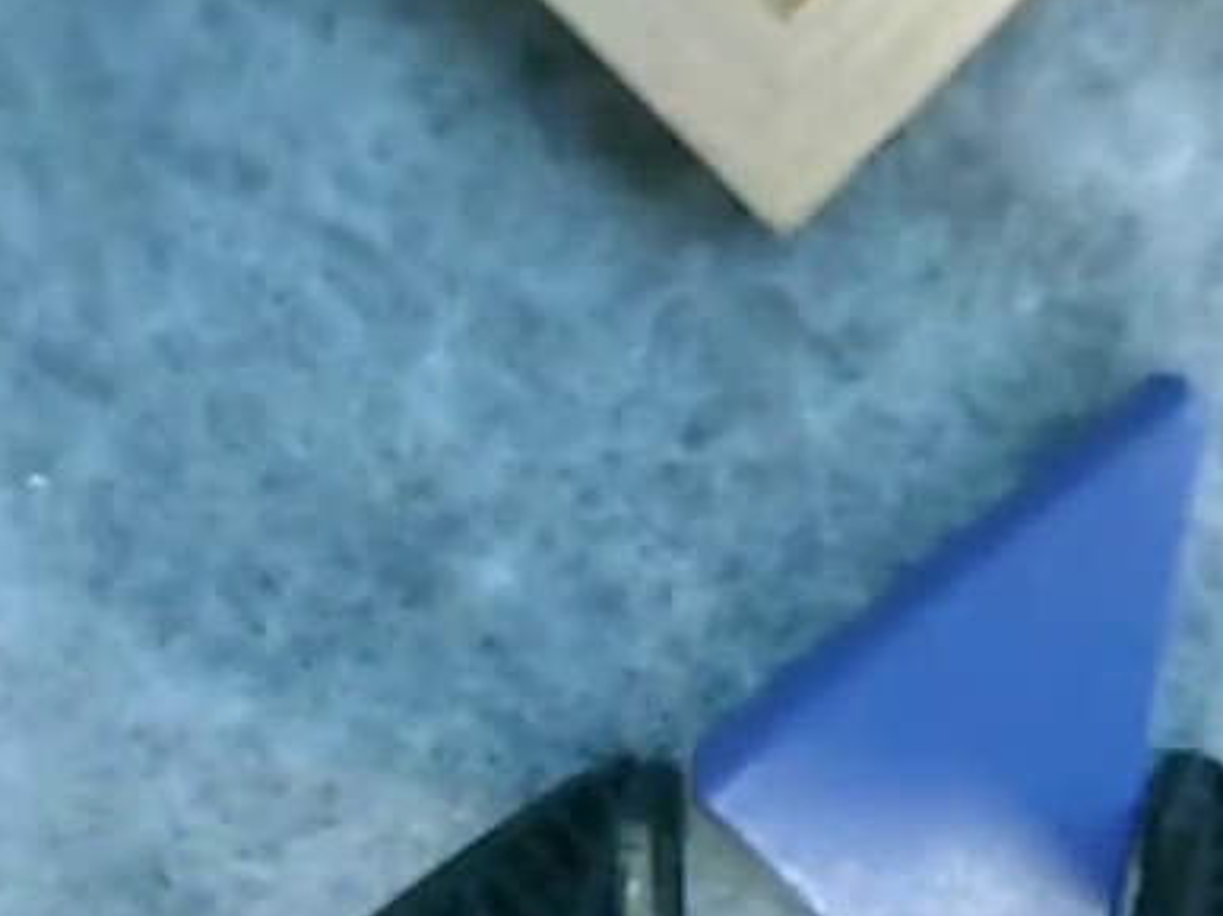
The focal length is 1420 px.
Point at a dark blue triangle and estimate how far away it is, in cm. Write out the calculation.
Pixel: (983, 714)
Edges: (754, 700), (1149, 772)
Apparent size = √((1149 − 754)² + (772 − 700)²) = 402 px
True size ≈ 3.0 cm
Distance = focal length × true size ÷ apparent size = 1420 × 3.0 ÷ 402 = 10.6 cm
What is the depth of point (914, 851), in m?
0.107
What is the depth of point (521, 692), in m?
0.114
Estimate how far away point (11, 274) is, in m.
0.102
